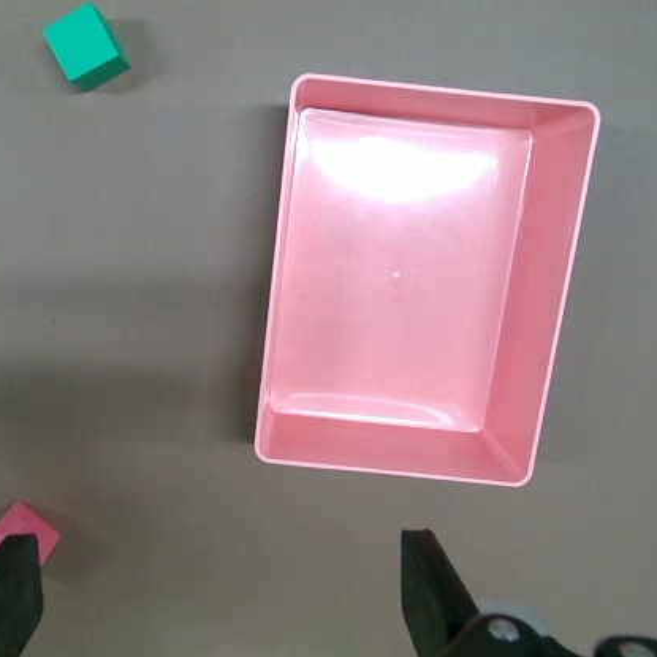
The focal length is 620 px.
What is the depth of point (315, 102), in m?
0.547
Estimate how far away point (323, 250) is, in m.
0.595
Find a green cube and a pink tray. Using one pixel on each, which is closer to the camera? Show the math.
Green cube: at (84, 45), depth ≈ 52.2 cm
Pink tray: at (432, 200), depth ≈ 58.3 cm
Depths: 52.2 < 58.3
Closer: green cube
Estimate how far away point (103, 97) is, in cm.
57.5
